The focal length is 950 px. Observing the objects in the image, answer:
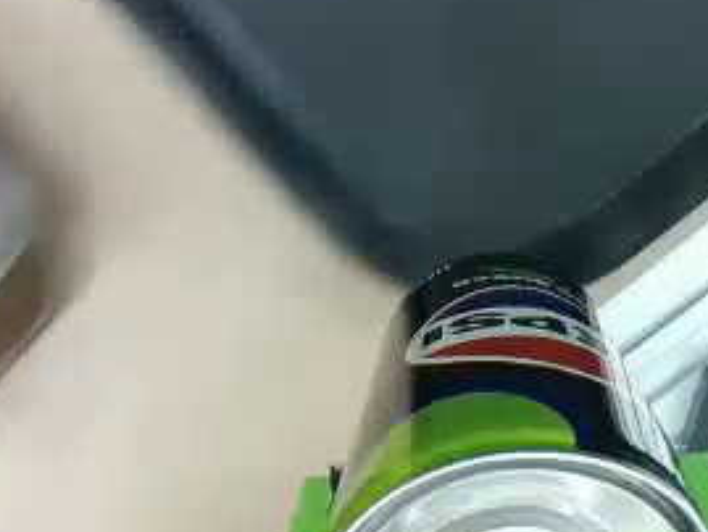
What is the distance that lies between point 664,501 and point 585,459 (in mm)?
11

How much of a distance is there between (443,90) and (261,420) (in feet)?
0.398

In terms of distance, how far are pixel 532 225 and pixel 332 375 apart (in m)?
0.078

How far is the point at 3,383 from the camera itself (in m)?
0.311

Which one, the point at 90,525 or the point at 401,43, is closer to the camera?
the point at 401,43

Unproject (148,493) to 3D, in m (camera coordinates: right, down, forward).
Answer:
(-0.072, 0.079, 0.322)

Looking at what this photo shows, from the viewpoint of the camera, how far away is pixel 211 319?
29.0cm

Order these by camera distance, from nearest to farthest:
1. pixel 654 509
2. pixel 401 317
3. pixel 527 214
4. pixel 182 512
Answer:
1. pixel 654 509
2. pixel 401 317
3. pixel 527 214
4. pixel 182 512

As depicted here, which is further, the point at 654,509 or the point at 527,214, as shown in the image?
the point at 527,214

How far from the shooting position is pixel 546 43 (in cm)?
24.4

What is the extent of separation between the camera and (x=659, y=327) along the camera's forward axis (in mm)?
443

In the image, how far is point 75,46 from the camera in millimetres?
261

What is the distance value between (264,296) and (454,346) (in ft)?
0.470

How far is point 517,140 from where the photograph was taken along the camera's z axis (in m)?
0.255

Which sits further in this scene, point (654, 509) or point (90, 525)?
point (90, 525)

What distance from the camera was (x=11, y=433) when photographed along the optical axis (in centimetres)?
31.9

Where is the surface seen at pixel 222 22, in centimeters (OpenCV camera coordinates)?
(-3.7, -6.5, 25.2)

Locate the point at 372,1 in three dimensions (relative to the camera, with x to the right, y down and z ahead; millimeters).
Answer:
(4, -70, 246)

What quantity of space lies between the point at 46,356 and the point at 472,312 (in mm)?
186

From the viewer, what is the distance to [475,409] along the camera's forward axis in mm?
120

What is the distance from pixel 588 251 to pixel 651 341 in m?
0.205

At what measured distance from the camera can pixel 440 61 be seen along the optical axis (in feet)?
0.819

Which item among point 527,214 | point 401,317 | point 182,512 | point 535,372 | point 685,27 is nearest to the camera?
point 535,372
